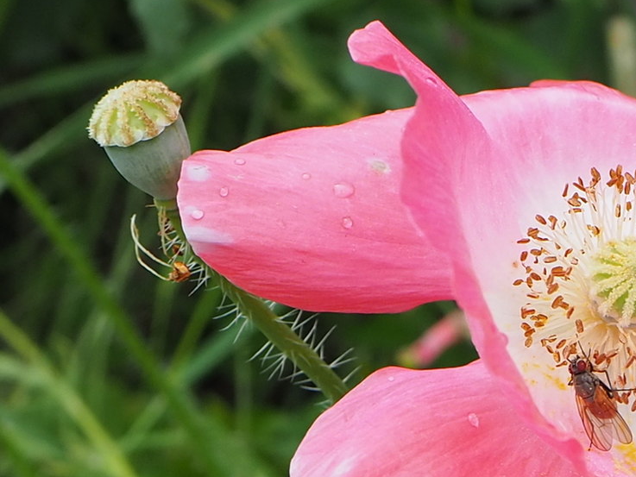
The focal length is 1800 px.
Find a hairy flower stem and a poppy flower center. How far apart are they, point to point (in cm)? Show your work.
Hairy flower stem: pixel (268, 322), depth ≈ 17.3 cm
Poppy flower center: pixel (628, 281), depth ≈ 19.8 cm
Difference in the image plane ≈ 3.6 cm
Depth difference = 19.8 - 17.3 = 2.5 cm
Distance = sqrt(difference in the image plane^2 + depth difference^2) = sqrt(3.6^2 + 2.5^2) = 4.4 cm
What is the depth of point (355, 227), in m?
0.178
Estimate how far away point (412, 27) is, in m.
0.342
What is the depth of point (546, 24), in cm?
36.9
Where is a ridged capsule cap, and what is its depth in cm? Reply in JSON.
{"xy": [142, 134], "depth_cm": 16.5}
